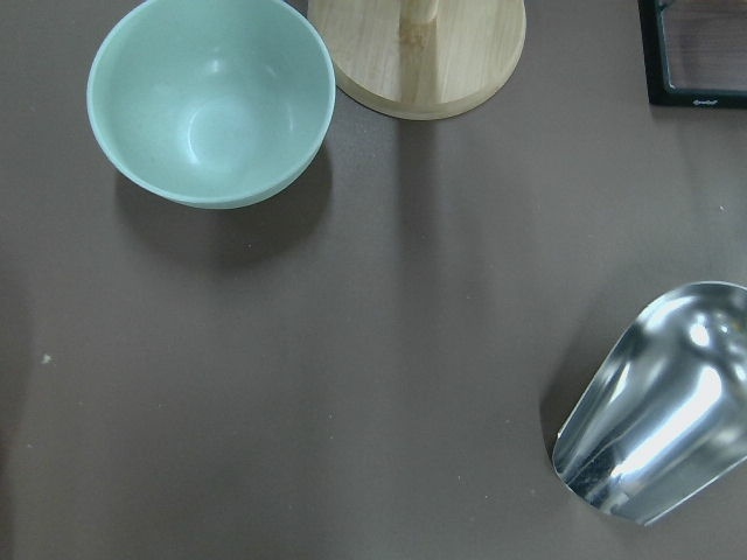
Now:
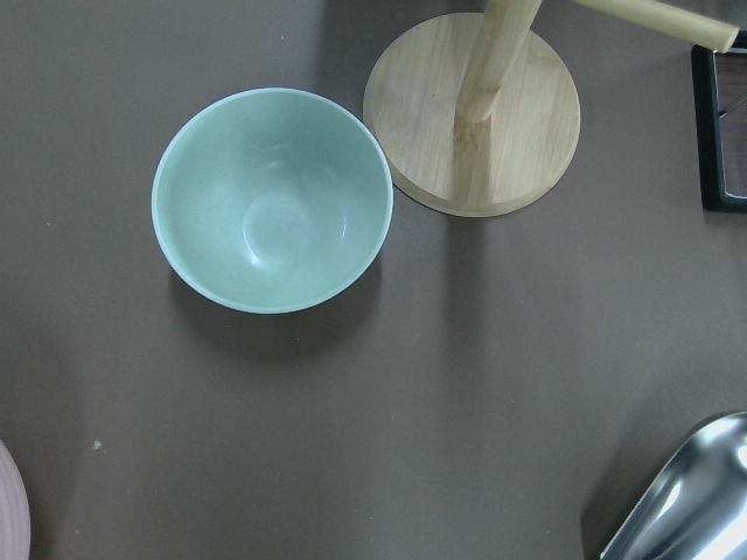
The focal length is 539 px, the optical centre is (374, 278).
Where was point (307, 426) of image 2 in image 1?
[263, 330]
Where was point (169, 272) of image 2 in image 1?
[114, 182]
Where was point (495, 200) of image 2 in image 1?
[443, 99]
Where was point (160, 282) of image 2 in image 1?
[106, 196]
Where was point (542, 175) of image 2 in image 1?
[489, 75]
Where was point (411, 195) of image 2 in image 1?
[360, 100]
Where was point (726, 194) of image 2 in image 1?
[670, 86]
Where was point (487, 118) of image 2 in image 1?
[432, 19]
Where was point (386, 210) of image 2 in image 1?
[329, 100]
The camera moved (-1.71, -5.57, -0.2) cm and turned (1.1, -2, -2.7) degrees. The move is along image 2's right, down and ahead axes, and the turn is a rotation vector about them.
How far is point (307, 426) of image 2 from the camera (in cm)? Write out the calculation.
Match in image 1: (263, 330)
Lens distortion: small
With the camera's turn undone = (263, 330) rotated by (-1.1, 2, 2.7) degrees = (280, 335)
Shift in y = 335 - 426 = -91 px
Pixels from centre = 335 - 278 = 57 px
Depth = (focal length * move down - pixels from centre * move ahead) / shift = (539 * (-5.57) - 57 * (-0.2)) / (-91) = (-3002.23 - (-11.4)) / (-91) = -2990.83 / (-91) = 32.9 cm
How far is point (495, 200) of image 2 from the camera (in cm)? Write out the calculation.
Match in image 1: (443, 99)
Lens distortion: small
With the camera's turn undone = (443, 99) rotated by (-1.1, 2, 2.7) degrees = (470, 113)
Shift in y = 113 - 200 = -87 px
Pixels from centre = 113 - 278 = -165 px
Depth = (focal length * move down - pixels from centre * move ahead) / shift = (539 * (-5.57) - (-165) * (-0.2)) / (-87) = (-3002.23 - 33) / (-87) = -3035.23 / (-87) = 34.9 cm
